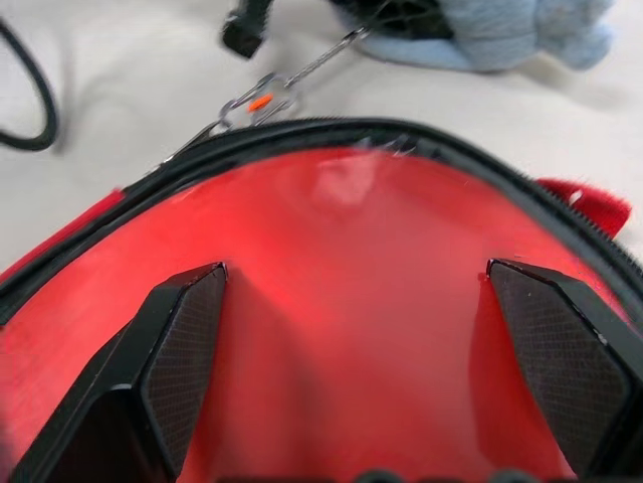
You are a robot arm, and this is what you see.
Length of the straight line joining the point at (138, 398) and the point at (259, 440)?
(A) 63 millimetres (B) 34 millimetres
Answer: B
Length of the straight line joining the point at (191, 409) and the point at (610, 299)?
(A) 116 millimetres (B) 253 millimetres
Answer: A
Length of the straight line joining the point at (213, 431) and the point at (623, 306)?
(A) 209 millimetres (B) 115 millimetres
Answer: B
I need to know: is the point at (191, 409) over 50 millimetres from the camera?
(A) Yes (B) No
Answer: A
